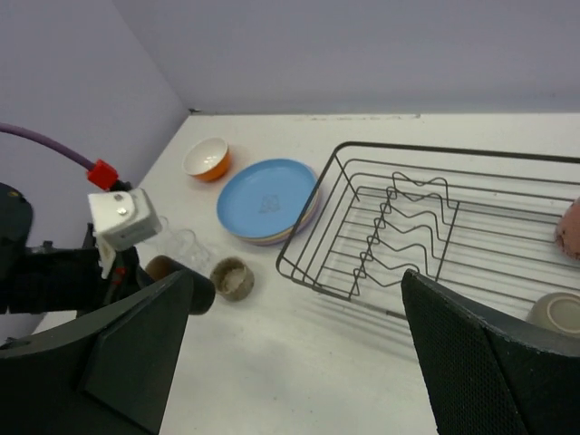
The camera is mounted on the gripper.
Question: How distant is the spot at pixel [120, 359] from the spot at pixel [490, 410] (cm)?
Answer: 8.8

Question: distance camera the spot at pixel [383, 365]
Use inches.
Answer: 18.8

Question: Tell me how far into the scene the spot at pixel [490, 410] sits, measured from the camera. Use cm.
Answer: 7.8

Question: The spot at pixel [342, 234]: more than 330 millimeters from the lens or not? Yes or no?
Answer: Yes.

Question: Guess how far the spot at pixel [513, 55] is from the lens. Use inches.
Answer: 23.0

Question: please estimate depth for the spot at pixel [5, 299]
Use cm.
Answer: 27.0

